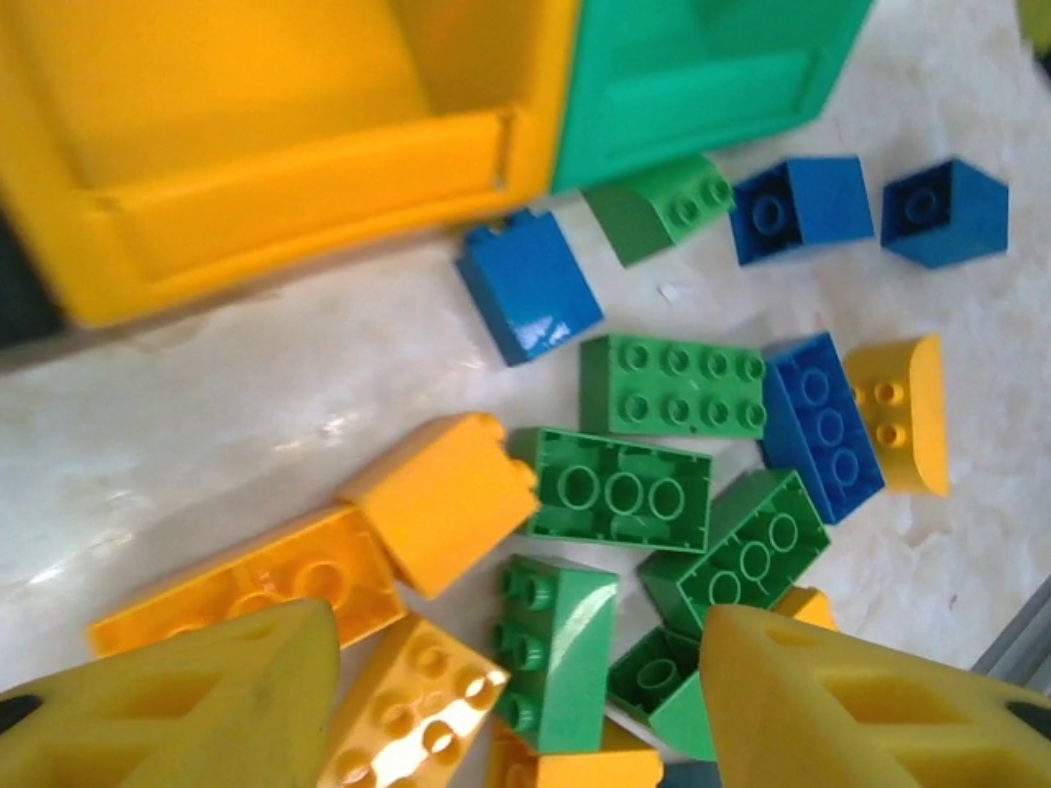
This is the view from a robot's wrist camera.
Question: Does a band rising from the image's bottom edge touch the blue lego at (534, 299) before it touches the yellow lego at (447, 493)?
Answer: no

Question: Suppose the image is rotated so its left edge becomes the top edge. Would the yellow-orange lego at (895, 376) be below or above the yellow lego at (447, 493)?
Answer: below

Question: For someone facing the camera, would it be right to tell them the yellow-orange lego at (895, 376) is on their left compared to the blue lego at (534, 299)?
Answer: yes

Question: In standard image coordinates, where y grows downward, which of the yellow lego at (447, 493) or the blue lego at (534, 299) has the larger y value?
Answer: the yellow lego

